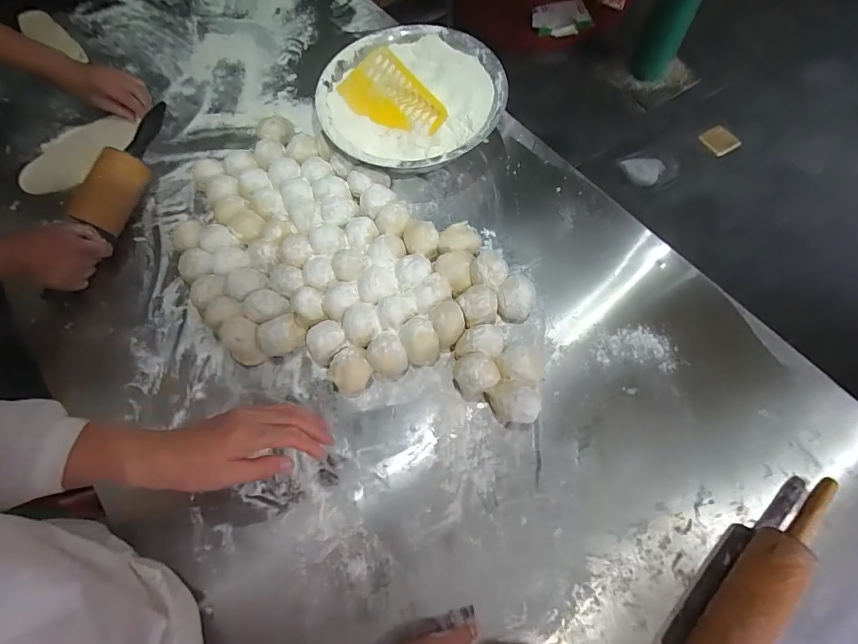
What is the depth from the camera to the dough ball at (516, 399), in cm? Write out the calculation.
Opposite edges: (485, 398), (540, 398)
Actual size across the line of sight ≈ 6.7 cm
Size in pixels = 540 - 485 = 55 px
Focal length ≈ 440 px
Depth = focal length · actual size / size in pixels = 440 · 6.7 / 55 = 53.6 cm
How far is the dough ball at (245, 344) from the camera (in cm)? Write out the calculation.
Opposite edges: (234, 316), (249, 366)
Actual size across the line of sight ≈ 6.7 cm
Size in pixels = √((249 - 234)² + (366 - 316)²) = 52 px
Depth = focal length · actual size / size in pixels = 440 · 6.7 / 52 = 56.7 cm
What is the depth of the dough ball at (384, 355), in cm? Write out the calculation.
Opposite edges: (376, 336), (397, 378)
Actual size across the line of sight ≈ 5.9 cm
Size in pixels = √((397 - 376)² + (378 - 336)²) = 47 px
Depth = focal length · actual size / size in pixels = 440 · 5.9 / 47 = 55.2 cm
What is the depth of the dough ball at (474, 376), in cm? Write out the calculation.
Opposite edges: (457, 388), (496, 362)
Actual size across the line of sight ≈ 5.7 cm
Size in pixels = √((496 - 457)² + (388 - 362)²) = 47 px
Depth = focal length · actual size / size in pixels = 440 · 5.7 / 47 = 53.4 cm
